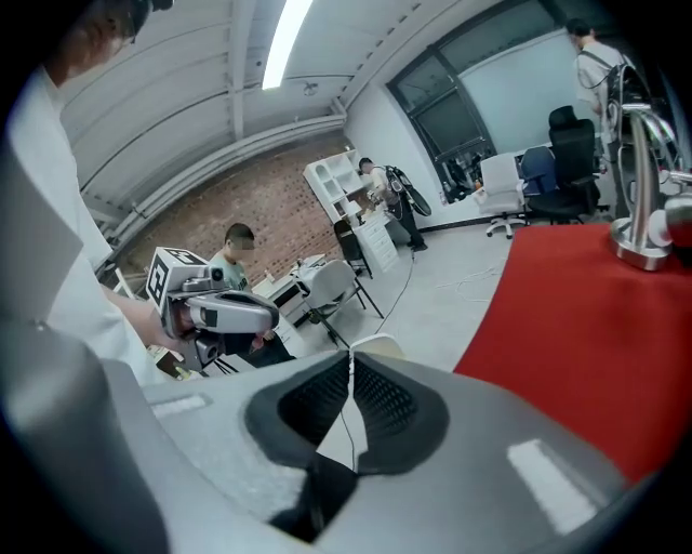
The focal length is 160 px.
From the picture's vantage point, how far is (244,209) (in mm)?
1941

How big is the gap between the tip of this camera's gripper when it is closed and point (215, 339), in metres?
0.156

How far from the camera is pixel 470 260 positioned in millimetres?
1474

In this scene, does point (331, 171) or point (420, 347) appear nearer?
point (420, 347)

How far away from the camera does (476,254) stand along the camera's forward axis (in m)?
1.478

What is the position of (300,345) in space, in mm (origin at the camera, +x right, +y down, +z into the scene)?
(-622, 893, 1868)

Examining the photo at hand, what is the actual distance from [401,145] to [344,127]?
123.8cm

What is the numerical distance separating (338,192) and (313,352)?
7.214 feet

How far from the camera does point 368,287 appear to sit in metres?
2.229

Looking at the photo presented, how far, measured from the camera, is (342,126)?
2370 mm

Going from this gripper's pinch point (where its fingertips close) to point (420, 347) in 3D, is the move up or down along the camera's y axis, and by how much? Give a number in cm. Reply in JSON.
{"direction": "down", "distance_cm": 47.6}

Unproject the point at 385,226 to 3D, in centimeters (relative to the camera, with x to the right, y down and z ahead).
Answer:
(65.6, -87.8, 293.9)

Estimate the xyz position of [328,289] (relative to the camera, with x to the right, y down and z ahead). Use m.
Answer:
(-0.166, 0.119, 1.204)

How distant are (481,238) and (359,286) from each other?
1.606m

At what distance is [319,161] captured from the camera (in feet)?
6.816

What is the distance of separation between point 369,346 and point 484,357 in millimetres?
431

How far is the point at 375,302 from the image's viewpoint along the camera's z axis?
182.2 centimetres

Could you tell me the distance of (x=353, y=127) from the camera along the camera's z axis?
2.316 m

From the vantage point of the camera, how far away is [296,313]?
2.300 m

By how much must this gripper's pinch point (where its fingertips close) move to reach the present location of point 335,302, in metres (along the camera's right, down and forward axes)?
(-0.114, 0.186, 1.220)

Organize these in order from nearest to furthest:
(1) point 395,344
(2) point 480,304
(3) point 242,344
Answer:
(3) point 242,344
(1) point 395,344
(2) point 480,304

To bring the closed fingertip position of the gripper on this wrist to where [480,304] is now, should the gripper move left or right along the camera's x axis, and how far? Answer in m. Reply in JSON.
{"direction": "right", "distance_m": 0.978}

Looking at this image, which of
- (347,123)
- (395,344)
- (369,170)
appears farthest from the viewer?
(347,123)

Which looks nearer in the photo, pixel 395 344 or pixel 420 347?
pixel 395 344

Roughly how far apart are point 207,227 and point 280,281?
1273mm

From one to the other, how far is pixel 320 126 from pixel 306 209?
4.521ft

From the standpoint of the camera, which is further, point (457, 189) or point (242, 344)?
point (457, 189)
